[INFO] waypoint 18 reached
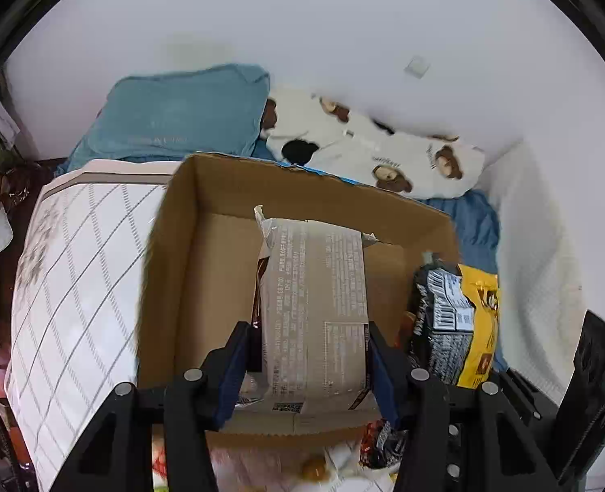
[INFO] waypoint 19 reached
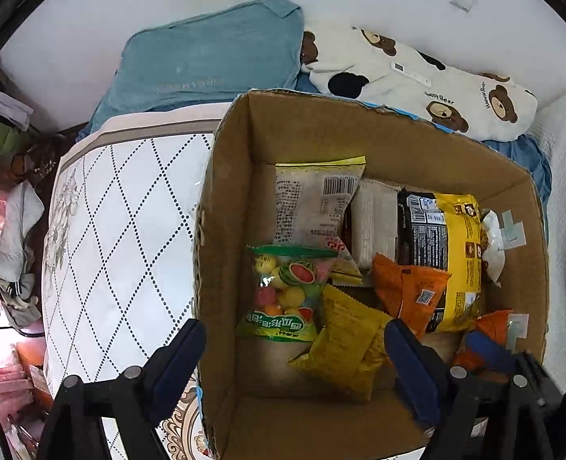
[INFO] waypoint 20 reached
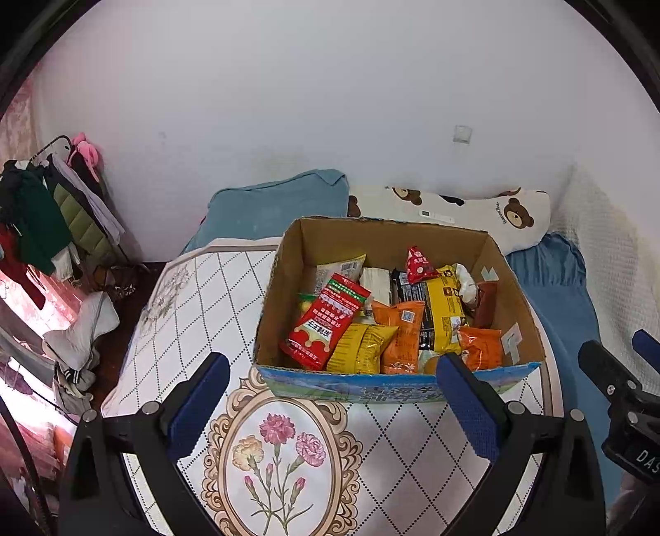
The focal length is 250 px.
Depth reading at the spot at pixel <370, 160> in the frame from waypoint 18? 91.9 cm.
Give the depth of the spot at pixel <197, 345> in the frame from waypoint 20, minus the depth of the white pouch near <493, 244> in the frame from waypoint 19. 15.5 cm.
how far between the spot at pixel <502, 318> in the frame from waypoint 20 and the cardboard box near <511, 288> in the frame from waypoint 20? 4.9 cm.
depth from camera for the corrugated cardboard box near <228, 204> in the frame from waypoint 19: 17.1 cm.
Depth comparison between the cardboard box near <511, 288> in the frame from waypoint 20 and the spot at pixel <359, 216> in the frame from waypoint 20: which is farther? The spot at pixel <359, 216> in the frame from waypoint 20.
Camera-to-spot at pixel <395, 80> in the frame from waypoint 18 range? 77.2 cm.
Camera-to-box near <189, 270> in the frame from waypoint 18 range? 25.8 cm.
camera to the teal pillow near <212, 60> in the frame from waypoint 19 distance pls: 65.4 cm.
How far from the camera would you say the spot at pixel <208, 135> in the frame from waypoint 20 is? 97.2 cm.
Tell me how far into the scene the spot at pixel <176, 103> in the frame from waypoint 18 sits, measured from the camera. 73.1 cm.
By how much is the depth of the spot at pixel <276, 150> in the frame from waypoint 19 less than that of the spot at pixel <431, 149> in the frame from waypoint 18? 70.8 cm.
